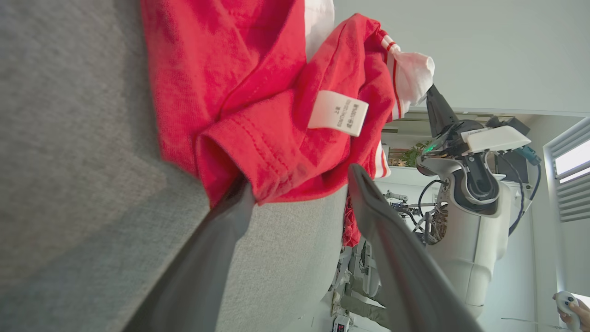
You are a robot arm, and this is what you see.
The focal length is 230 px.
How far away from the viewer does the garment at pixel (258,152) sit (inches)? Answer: 3.4 in
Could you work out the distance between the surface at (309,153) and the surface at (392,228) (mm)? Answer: 56 mm
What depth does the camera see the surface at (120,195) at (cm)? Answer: 7.4 cm
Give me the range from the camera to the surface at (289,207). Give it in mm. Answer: 207 mm
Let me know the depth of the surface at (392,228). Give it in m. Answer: 0.071 m
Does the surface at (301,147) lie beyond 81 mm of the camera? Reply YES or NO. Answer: YES
